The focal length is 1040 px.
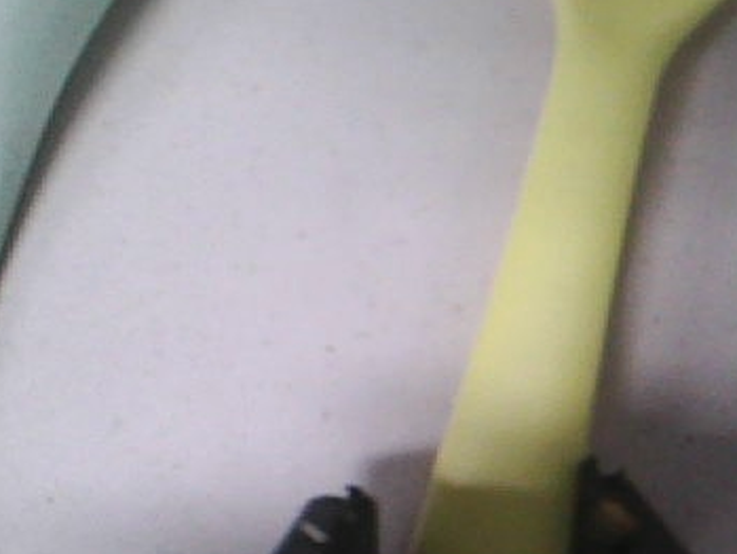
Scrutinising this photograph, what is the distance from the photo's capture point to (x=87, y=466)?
0.143 metres

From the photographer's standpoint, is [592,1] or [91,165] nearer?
[592,1]

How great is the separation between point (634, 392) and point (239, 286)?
0.053 meters

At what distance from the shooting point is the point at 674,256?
0.126 metres

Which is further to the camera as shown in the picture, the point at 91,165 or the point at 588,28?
the point at 91,165

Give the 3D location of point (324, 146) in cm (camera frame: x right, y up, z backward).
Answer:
(-0.6, 1.7, -13.6)

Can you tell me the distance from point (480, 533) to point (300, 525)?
22 millimetres

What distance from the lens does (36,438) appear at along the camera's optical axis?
144mm

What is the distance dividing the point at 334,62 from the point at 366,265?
0.027 m

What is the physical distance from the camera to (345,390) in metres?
0.135

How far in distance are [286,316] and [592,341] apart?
0.134ft

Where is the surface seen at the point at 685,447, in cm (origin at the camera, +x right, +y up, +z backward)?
(3.9, -2.1, -12.5)

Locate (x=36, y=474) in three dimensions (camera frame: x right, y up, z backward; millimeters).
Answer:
(-44, -26, -144)

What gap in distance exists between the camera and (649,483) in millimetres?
126

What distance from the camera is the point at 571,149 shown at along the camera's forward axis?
0.397 ft

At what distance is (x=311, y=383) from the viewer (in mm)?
136

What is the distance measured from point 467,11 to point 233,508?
71 millimetres

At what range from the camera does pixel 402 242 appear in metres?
0.134

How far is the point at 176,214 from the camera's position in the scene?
0.461 ft
